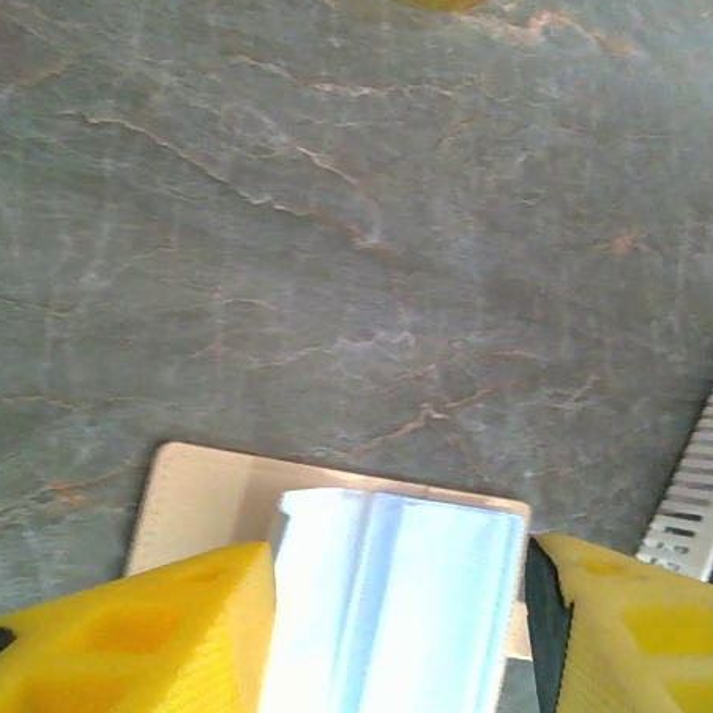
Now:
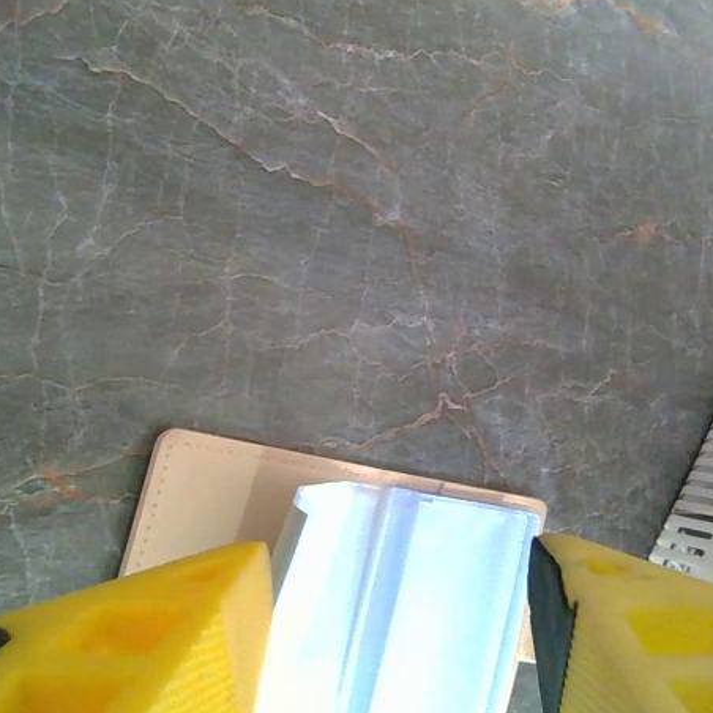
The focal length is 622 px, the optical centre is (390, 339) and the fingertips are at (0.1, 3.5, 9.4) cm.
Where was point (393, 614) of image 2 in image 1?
[382, 612]
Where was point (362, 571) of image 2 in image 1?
[350, 572]
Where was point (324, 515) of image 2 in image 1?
[311, 519]
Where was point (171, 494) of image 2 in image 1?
[170, 502]
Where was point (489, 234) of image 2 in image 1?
[466, 252]
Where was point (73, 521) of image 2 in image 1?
[81, 528]
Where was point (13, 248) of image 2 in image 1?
[23, 284]
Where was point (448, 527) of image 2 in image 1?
[434, 530]
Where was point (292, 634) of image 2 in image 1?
[285, 631]
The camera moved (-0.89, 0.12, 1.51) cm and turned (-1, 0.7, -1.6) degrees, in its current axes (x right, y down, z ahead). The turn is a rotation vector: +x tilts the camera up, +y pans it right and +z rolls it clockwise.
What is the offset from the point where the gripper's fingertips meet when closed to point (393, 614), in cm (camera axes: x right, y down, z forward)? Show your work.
In image 1: (382, 612)
Lens distortion: small
Without the rotation = (382, 612) rotated by (1, -0.7, 1.6) degrees = (367, 599)
Disparity in x = 367 - 393 = -26 px
Pixels from centre = 367 - 390 = -23 px
Depth = (focal length * move right - pixels from centre * move ahead) / disparity = (622 * (-0.89) - (-23) * 1.51) / (-26) = (-553.58 - (-34.73)) / (-26) = -518.85 / (-26) = 20.0 cm
Right of the camera = (x - centre x) * depth / focal length = (393 - 390) * 20.0 / 622 = 0.1 cm
Down from the camera = (y - centre y) * depth / focal length = (614 - 339) * 20.0 / 622 = 8.8 cm
Offset = (right, down, depth) - fingertips = (0.1, 8.8, 20.0) - (0.1, 3.5, 9.4) = (0.0, 5.3, 10.6) cm
Between the fingers? no
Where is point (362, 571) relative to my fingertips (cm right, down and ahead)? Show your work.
In image 1: (350, 572)
Lens distortion: small
Without the rotation = (350, 572) rotated by (1, -0.7, 1.6) degrees = (336, 559)
Disparity in x = 336 - 362 = -26 px
Pixels from centre = 336 - 390 = -54 px
Depth = (focal length * move right - pixels from centre * move ahead) / disparity = (622 * (-0.89) - (-54) * 1.51) / (-26) = (-553.58 - (-81.54)) / (-26) = -472.04 / (-26) = 18.2 cm
Right of the camera = (x - centre x) * depth / focal length = (362 - 390) * 18.2 / 622 = -0.8 cm
Down from the camera = (y - centre y) * depth / focal length = (571 - 339) * 18.2 / 622 = 6.8 cm
Offset = (right, down, depth) - fingertips = (-0.8, 6.8, 18.2) - (0.1, 3.5, 9.4) = (-0.9, 3.3, 8.8) cm
Between the fingers? no
